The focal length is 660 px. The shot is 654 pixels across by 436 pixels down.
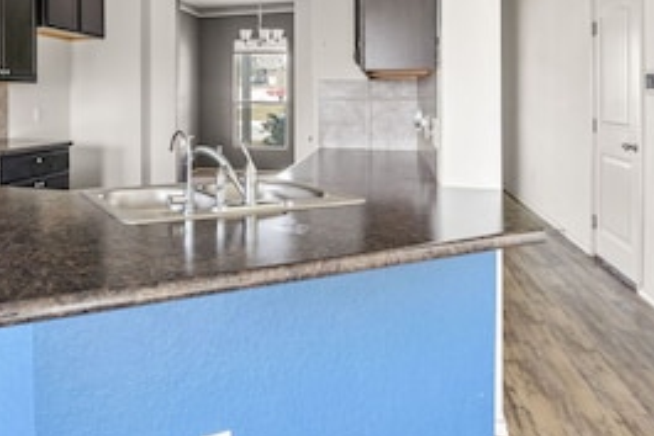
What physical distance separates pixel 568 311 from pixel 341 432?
2660 millimetres

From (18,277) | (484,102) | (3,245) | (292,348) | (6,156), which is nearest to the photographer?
(18,277)

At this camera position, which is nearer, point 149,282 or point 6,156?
point 149,282

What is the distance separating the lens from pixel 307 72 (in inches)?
185

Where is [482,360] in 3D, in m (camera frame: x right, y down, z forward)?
(0.40, 0.38, 2.12)

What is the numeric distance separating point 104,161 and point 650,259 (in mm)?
3815

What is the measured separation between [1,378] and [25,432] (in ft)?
0.37

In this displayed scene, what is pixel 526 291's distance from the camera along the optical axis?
14.7 ft

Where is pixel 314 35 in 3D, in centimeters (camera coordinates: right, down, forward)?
(-9, -112, 403)

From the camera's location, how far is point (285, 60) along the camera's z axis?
34.4 ft

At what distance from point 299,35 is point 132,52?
1450mm

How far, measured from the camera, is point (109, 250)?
1.32 m

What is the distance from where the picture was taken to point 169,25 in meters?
5.40

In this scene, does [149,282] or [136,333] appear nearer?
[149,282]

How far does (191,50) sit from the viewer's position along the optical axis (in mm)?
10169

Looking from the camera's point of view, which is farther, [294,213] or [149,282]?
[294,213]

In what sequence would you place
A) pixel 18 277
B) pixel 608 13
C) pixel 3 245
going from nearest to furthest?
pixel 18 277 → pixel 3 245 → pixel 608 13

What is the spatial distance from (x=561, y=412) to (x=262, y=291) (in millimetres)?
1703

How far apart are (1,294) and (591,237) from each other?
512 centimetres

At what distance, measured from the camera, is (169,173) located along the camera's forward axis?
18.3 ft

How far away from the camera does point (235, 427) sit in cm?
158

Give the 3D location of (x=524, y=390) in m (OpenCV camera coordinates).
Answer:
(0.72, 0.65, 3.03)

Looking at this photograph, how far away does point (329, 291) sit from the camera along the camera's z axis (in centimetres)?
169
